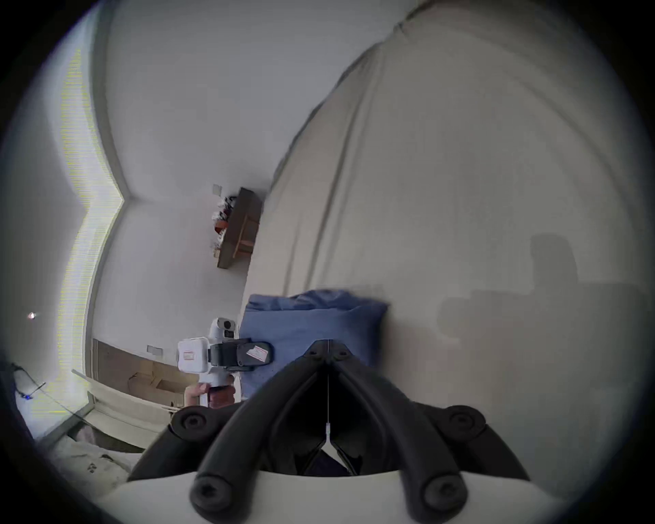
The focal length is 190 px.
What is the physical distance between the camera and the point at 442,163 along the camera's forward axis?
21.6cm

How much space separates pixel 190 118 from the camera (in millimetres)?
939

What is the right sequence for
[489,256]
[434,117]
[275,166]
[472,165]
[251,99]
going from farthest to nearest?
1. [275,166]
2. [251,99]
3. [434,117]
4. [472,165]
5. [489,256]

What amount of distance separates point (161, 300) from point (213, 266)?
0.81 meters

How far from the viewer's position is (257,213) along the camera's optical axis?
1.90 metres

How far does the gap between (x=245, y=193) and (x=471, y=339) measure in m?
2.00

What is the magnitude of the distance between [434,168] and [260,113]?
132.8cm

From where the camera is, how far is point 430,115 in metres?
0.24

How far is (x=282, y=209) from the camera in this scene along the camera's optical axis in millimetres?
877

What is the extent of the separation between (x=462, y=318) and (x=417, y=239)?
0.12 m

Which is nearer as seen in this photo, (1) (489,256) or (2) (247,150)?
(1) (489,256)

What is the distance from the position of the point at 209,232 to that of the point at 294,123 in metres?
1.81

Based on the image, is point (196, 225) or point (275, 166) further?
point (196, 225)

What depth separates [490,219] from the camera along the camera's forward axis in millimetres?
154

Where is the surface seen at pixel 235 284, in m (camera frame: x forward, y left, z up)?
(2.304, 1.178, -0.284)

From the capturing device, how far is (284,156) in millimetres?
1387

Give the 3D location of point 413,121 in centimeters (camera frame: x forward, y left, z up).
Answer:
(27.3, -16.0, 25.9)

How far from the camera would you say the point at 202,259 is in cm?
212.9

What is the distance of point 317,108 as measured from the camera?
39.24 inches

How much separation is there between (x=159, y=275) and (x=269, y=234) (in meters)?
1.97

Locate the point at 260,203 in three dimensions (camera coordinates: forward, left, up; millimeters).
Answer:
(1977, 730, 641)

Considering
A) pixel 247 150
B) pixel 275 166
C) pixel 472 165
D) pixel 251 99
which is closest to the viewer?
pixel 472 165

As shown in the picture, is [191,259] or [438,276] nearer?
[438,276]
